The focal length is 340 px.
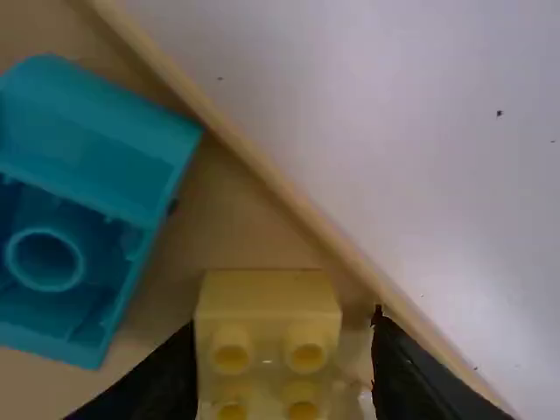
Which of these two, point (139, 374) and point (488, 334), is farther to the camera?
point (488, 334)

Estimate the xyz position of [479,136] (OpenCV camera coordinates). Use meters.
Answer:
(0.048, -0.019, 0.084)

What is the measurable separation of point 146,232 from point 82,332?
28 millimetres

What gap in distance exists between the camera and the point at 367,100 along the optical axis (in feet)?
0.259

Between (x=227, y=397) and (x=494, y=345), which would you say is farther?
(x=494, y=345)

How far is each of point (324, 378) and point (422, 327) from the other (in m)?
0.041

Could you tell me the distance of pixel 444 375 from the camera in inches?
2.47

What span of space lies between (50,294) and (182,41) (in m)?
0.058

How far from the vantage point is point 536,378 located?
11.9 cm

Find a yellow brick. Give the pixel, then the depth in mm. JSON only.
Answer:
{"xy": [269, 301], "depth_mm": 77}

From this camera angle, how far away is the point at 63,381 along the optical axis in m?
0.099

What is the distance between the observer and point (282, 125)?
80mm

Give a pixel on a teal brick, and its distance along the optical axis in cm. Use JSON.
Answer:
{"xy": [88, 145], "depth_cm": 5.7}

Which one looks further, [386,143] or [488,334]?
[488,334]

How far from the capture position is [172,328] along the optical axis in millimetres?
97

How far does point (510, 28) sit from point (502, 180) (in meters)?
0.036

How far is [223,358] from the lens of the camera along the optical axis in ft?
0.243

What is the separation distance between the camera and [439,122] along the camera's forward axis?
0.082m

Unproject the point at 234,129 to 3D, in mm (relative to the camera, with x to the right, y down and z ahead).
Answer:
(-12, -19, 78)
